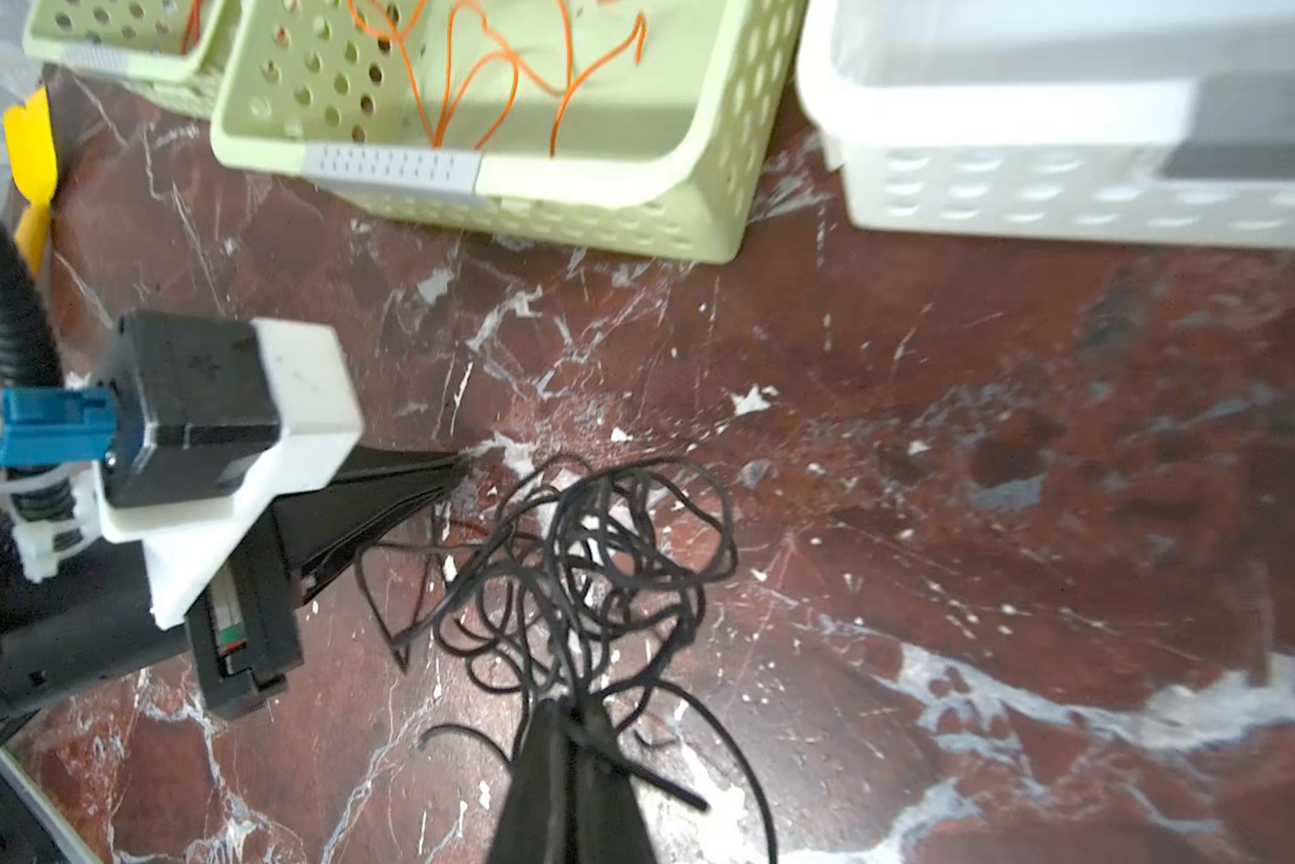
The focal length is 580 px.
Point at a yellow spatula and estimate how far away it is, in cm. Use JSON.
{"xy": [27, 120], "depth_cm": 49.4}
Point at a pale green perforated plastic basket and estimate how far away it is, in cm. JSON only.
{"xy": [649, 177], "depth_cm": 14.1}
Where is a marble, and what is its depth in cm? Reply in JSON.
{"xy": [1048, 655], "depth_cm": 15.8}
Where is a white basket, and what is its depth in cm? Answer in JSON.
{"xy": [1094, 56], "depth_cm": 17.0}
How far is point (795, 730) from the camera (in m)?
0.18
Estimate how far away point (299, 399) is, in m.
0.13
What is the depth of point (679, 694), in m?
0.20
